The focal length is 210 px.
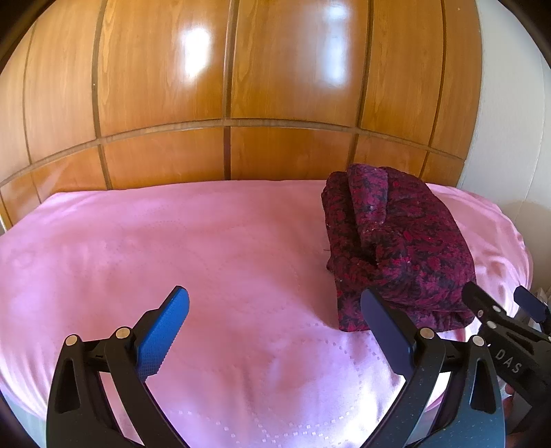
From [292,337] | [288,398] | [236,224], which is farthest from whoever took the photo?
[236,224]

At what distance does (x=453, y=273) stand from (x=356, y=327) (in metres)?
0.120

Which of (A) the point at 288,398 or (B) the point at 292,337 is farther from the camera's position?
(B) the point at 292,337

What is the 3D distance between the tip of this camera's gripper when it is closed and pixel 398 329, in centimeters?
7.9

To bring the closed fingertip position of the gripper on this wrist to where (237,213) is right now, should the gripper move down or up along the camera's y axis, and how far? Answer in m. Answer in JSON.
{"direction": "up", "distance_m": 0.069}

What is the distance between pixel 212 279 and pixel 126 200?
0.406 meters

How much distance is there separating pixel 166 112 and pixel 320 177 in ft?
1.767

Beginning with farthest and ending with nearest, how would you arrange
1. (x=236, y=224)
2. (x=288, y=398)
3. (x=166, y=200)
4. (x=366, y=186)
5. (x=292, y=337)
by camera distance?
1. (x=166, y=200)
2. (x=236, y=224)
3. (x=366, y=186)
4. (x=292, y=337)
5. (x=288, y=398)

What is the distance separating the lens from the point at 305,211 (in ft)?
1.465

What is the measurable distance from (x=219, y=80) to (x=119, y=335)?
1.977 feet

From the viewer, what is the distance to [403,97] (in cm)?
55.0

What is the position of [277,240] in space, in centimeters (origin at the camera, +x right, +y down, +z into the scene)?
(0.4, 1.6, 35.4)

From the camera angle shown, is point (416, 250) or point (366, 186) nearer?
point (416, 250)

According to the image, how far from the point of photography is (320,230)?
0.384m

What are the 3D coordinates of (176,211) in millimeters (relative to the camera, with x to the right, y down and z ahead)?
(-221, -42, 438)

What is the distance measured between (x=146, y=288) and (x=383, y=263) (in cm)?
29.4

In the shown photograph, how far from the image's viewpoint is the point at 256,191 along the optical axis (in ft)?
1.710

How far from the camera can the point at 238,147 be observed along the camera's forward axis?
0.593 meters

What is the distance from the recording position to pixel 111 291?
0.240 m

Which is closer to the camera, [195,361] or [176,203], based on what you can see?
[195,361]

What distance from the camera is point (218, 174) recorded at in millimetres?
634

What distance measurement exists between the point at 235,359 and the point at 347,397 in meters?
0.123

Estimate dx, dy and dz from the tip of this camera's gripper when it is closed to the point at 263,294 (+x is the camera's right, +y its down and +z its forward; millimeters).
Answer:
(-15, 47, 131)

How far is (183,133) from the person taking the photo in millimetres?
528

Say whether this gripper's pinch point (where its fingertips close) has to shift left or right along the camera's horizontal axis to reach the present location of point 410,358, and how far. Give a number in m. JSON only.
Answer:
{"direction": "right", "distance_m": 0.052}

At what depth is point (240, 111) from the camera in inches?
20.66

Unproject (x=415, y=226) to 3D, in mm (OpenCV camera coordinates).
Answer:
(157, -4, 203)
